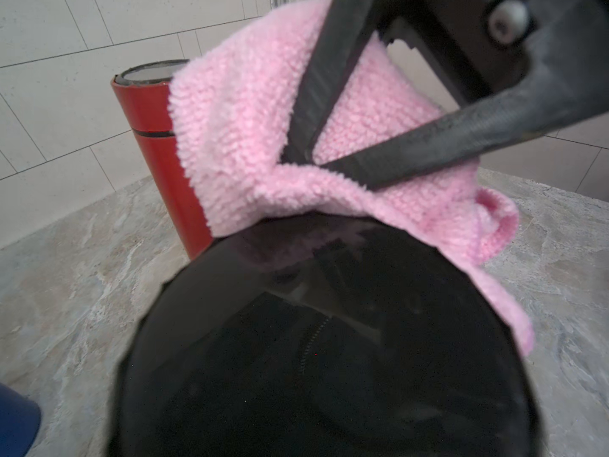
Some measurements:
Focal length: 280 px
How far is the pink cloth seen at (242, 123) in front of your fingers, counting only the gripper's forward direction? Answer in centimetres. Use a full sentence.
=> Ignoring sideways offset, the pink cloth seen at (242, 123) is ahead of the fingertips along the tool axis by 0.9 cm.
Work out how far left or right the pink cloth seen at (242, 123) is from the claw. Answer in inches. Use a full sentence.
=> The left/right gap between the gripper fingers and the pink cloth seen at (242, 123) measures 0.8 in to the left.
